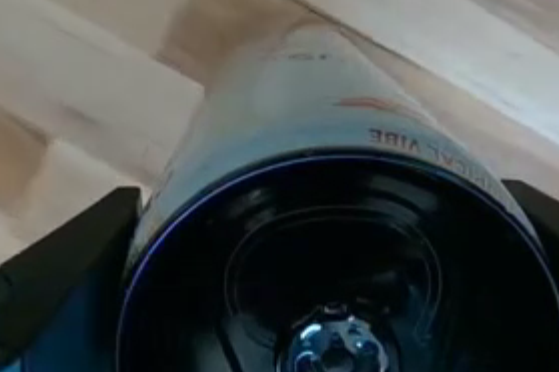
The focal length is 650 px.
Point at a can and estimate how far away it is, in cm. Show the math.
Location: (339, 333)
Edges: (133, 243), (539, 243)
Size in the image = 539 − 133 = 406 px
Physical size ≈ 4.9 cm
Distance from the camera = focal length × physical size ÷ size in the image = 650 × 4.9 ÷ 406 = 7.8 cm
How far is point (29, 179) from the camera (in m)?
0.245
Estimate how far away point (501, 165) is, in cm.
22.9
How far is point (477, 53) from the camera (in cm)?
22.3
